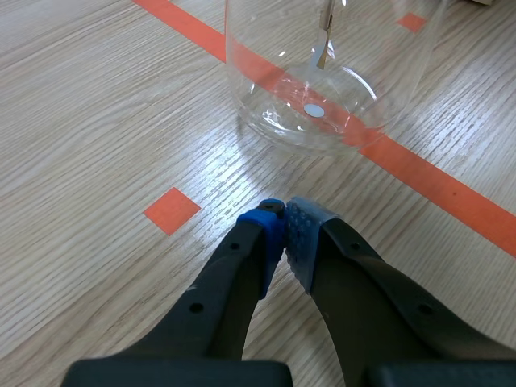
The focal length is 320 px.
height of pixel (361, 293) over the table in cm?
5.0 cm

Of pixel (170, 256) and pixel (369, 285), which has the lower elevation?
pixel (170, 256)

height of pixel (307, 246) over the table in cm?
3.1 cm

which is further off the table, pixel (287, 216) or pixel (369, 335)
pixel (369, 335)

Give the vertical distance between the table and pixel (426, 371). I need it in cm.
8.0 cm

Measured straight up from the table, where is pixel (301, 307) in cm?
0.0 cm

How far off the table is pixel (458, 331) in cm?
6.5 cm

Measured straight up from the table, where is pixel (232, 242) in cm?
4.5 cm

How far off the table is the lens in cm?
13.1 cm

